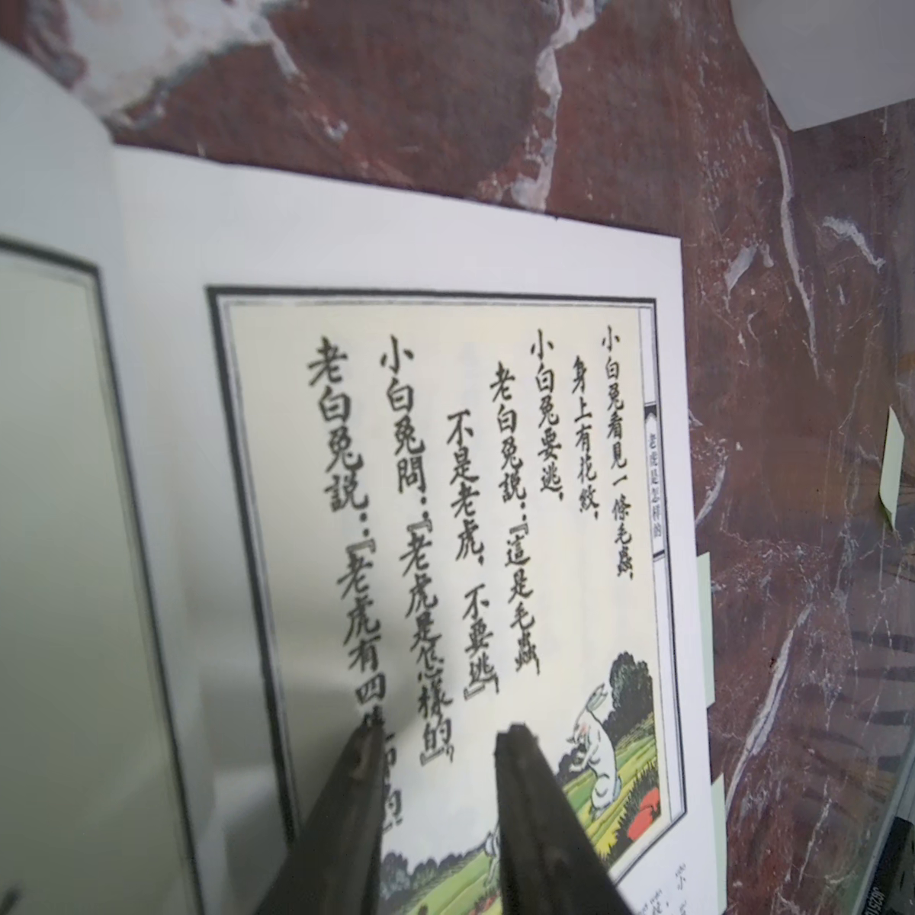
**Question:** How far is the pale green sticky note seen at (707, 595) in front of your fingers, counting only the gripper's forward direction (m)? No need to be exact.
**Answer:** 0.08 m ahead.

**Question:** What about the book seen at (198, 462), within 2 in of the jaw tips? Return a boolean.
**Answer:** False

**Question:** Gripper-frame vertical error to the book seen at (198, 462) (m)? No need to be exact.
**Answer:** Move the gripper 0.05 m up.

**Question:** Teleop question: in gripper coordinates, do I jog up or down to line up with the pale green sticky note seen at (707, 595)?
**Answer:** It's down.

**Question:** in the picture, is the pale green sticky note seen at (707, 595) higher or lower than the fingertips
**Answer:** In the picture, the pale green sticky note seen at (707, 595) appears higher than the fingertips.

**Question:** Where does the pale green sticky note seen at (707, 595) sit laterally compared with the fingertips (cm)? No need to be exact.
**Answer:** Around 10 cm to the right.

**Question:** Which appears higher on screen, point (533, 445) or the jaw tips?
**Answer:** In the camera image, point (533, 445) appears higher than the jaw tips.

